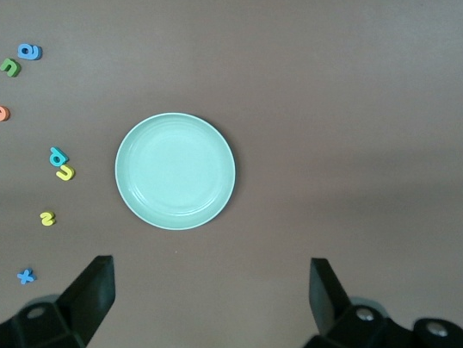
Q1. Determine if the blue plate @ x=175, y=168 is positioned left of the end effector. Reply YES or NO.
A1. YES

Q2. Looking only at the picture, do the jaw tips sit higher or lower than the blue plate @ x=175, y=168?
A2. lower

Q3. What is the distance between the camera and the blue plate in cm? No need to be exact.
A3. 57 cm

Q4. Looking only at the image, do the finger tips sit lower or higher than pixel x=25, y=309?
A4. higher

